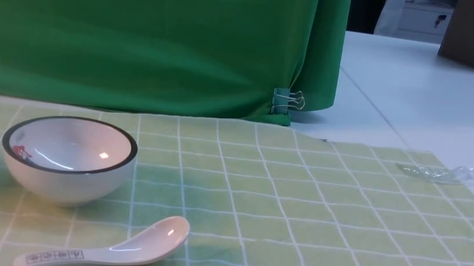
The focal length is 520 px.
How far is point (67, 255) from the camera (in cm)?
35.2
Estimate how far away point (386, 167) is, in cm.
55.4
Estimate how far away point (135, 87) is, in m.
0.65
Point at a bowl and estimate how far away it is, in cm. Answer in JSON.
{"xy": [70, 154], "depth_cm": 45.4}
